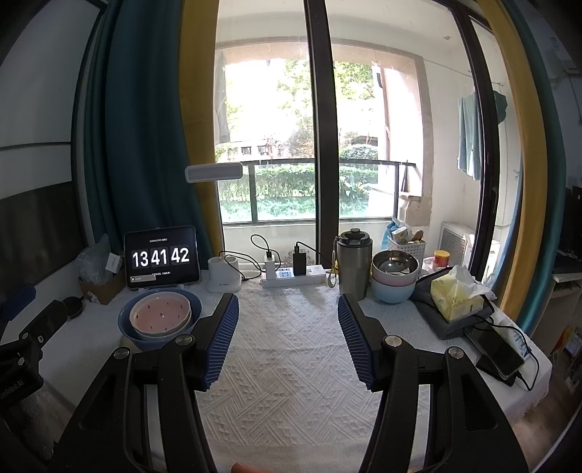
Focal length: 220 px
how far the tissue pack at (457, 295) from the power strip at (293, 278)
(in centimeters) ~42.3 centimeters
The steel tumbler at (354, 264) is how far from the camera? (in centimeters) ~49.0 centimeters
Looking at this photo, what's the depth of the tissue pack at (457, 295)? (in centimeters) ~35.5 centimeters
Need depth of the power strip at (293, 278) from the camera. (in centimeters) ~61.4 centimeters
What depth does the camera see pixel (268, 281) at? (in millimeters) ~609 millimeters
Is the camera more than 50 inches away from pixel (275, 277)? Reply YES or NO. NO
